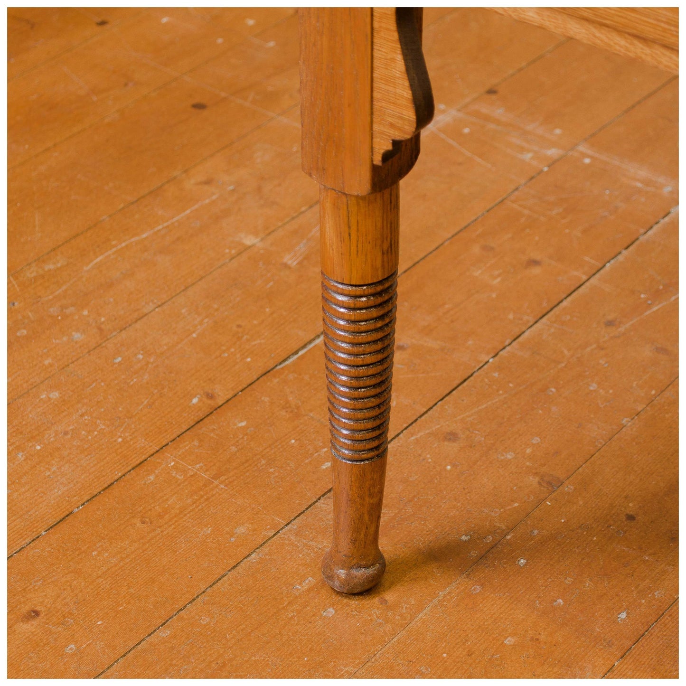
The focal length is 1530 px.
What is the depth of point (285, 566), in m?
0.952
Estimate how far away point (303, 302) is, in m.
1.146
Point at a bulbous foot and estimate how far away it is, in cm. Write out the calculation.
Location: (351, 573)
Endpoints: (322, 572), (383, 575)
Size in the image = √((383 - 322)² + (575 - 572)²) = 61 px
Actual size ≈ 3.7 cm
Depth = focal length × actual size / size in the image = 1530 × 3.7 / 61 = 92.8 cm
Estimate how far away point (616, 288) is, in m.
1.153
